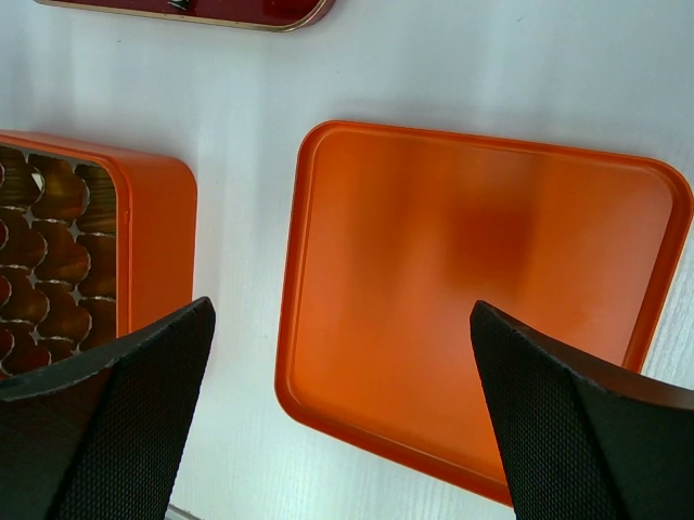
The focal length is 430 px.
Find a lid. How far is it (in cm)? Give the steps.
Location: (418, 224)
Opposite edges: (454, 483), (501, 139)
Size in pixels = sqrt((501 - 454)^2 + (483 - 139)^2) = 347 px
True size ≈ 18.9 cm
Distance from the camera = focal length * true size / size in pixels = 430 * 18.9 / 347 = 23.4 cm
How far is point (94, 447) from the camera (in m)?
0.081
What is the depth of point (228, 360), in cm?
29.6
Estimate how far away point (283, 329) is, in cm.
26.8
